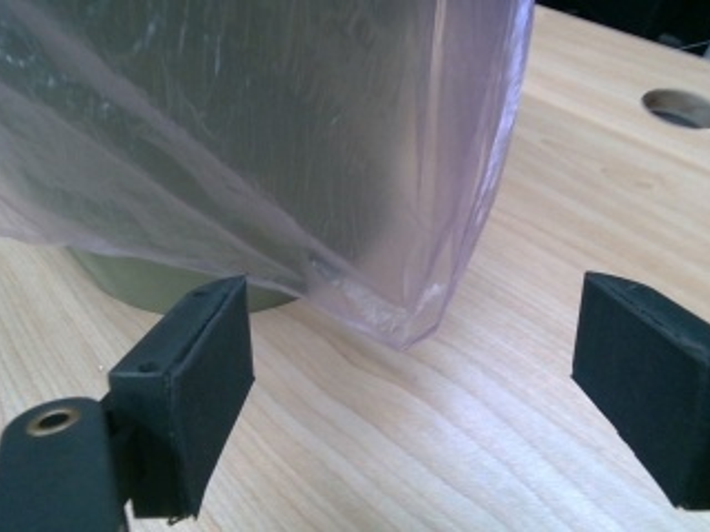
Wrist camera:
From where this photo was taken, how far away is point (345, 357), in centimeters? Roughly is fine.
Around 19 centimeters.
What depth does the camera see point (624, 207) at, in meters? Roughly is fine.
Around 0.25 meters.
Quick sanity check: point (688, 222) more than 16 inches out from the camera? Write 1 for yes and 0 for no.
0
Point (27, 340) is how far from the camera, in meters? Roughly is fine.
Around 0.20 meters.
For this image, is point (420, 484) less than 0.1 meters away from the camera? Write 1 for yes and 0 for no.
0
